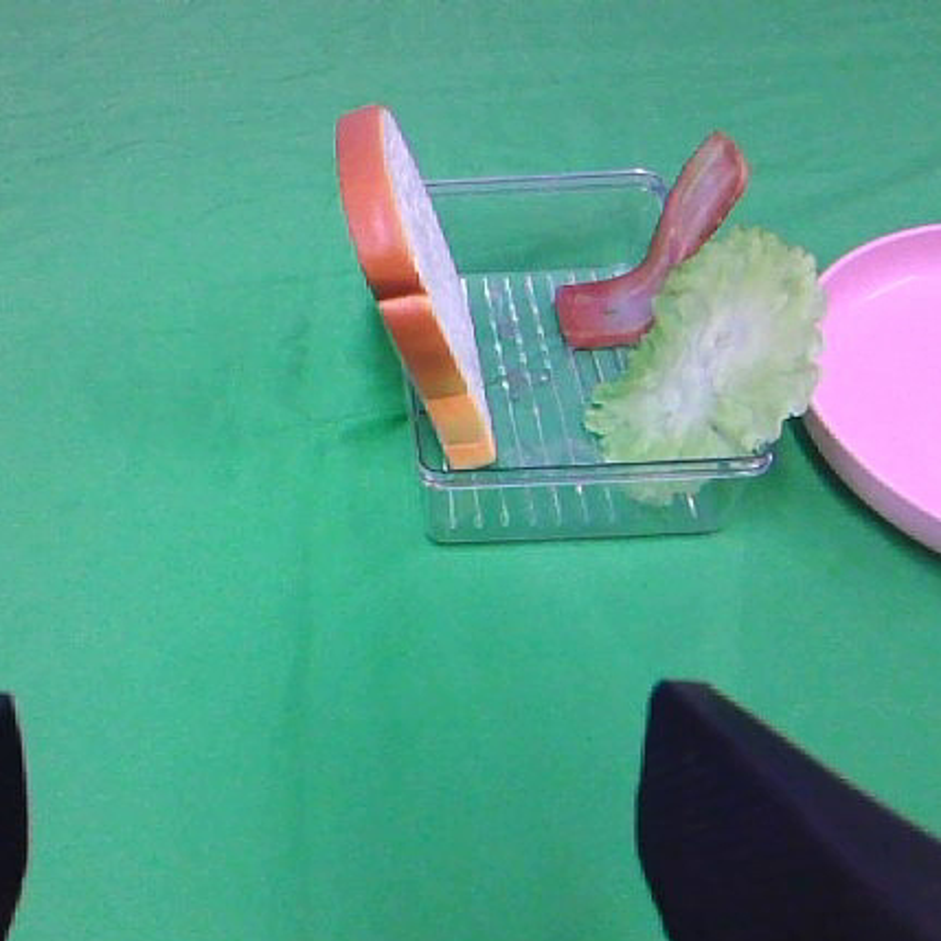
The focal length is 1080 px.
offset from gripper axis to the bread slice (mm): right: 31, up: 5
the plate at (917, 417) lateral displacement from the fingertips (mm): right: 258
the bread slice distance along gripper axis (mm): 246
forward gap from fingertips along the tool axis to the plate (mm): 342
